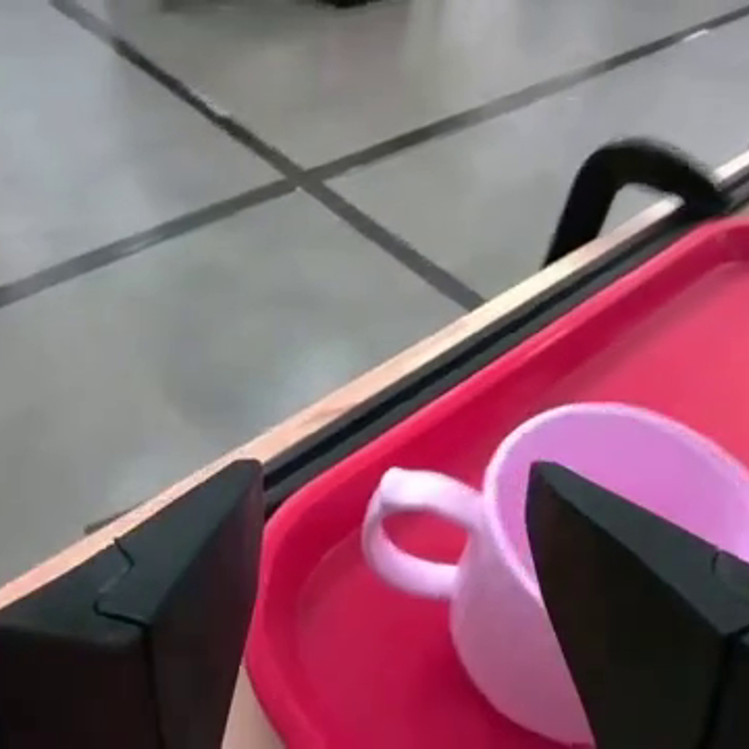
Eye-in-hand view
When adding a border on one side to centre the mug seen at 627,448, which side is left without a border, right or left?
Left.
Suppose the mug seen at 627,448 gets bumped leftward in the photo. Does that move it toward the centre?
Yes.
